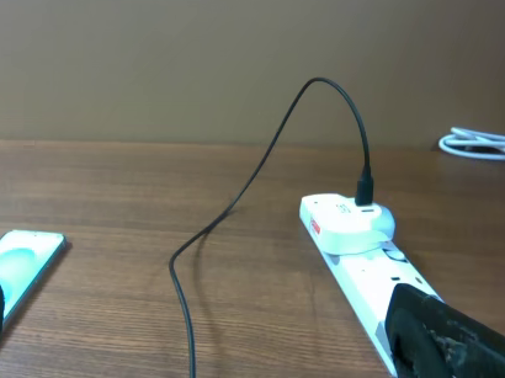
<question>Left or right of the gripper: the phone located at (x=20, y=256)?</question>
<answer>left</answer>
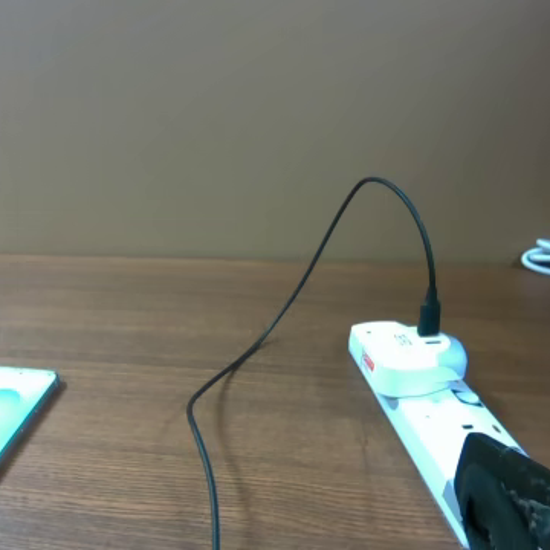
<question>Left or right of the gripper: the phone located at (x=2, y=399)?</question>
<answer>left</answer>
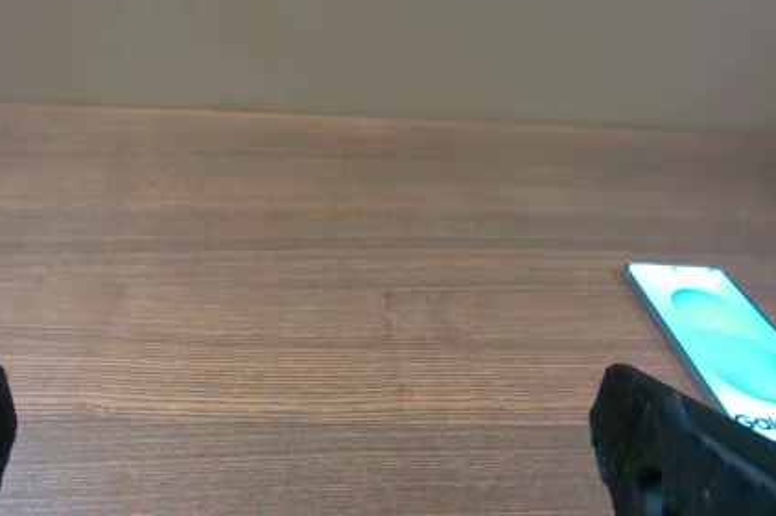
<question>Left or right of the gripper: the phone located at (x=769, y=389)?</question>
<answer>right</answer>
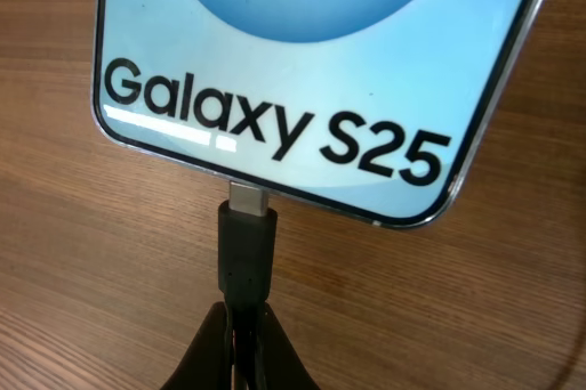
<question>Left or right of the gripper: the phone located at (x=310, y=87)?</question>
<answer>right</answer>
